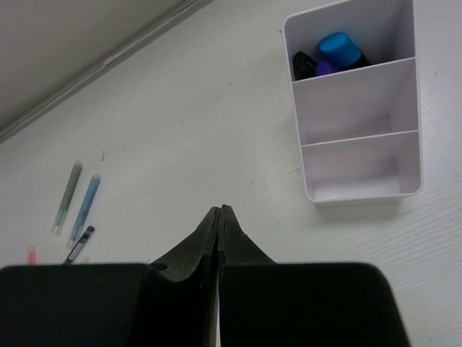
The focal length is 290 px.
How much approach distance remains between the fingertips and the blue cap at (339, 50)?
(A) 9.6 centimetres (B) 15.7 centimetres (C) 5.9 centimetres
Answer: B
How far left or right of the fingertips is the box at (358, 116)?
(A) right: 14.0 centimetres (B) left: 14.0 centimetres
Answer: A
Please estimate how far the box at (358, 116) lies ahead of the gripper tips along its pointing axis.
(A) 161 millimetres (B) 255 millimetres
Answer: A
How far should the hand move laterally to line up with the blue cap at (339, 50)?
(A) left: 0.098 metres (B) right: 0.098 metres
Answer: B
